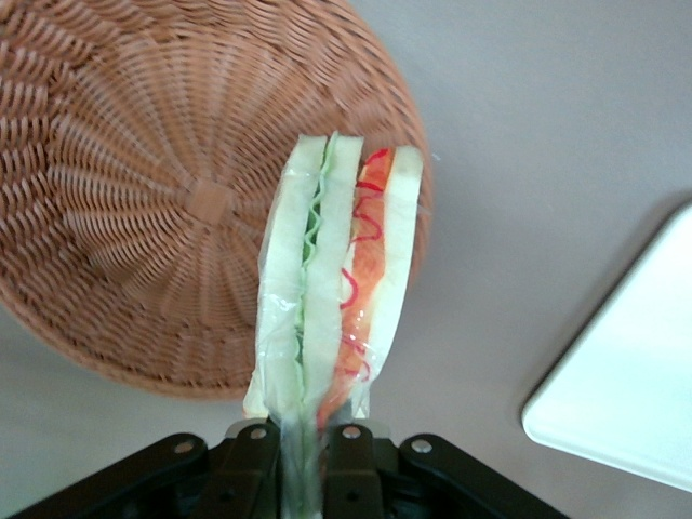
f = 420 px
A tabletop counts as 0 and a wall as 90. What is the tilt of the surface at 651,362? 1°
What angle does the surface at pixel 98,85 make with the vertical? 86°
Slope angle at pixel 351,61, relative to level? 61°
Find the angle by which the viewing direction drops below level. 66°
